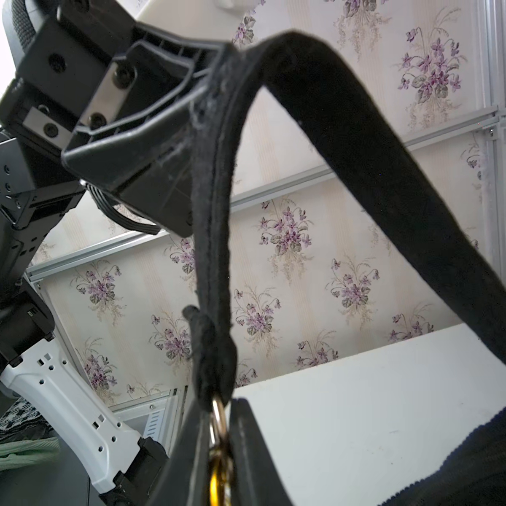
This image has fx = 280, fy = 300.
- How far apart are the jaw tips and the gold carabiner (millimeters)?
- 22 mm
